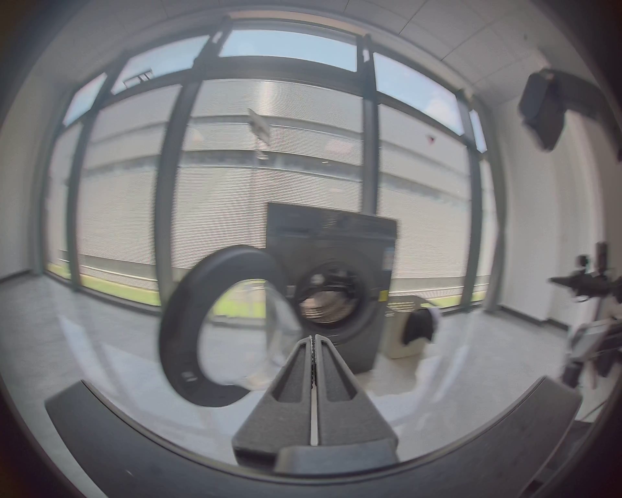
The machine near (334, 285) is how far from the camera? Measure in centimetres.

Estimated at 73.0 centimetres.

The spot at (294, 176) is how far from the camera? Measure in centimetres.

Estimated at 114.9 centimetres.

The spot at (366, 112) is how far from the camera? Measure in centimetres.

Estimated at 109.0 centimetres.

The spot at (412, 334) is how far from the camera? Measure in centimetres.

Estimated at 83.8 centimetres.

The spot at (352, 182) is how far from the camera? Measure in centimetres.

Estimated at 123.3 centimetres.

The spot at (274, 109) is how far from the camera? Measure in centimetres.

Estimated at 105.0 centimetres.

